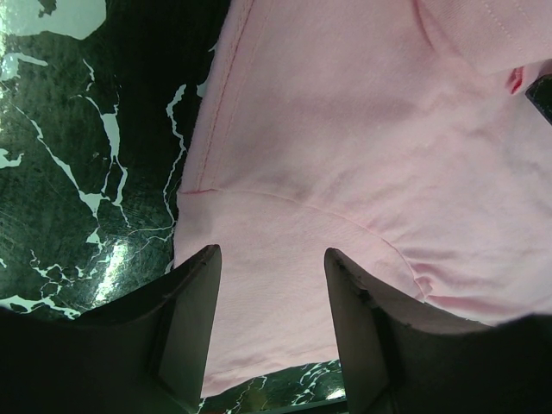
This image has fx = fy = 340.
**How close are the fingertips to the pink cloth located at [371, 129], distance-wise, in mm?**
I'd put it at 75 millimeters.

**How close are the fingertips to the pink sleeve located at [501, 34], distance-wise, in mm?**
I'd put it at 127 millimeters.

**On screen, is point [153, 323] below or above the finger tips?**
Point [153, 323] appears below the finger tips in the picture.

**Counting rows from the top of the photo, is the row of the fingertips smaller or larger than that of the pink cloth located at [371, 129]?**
The row number is larger for the fingertips.

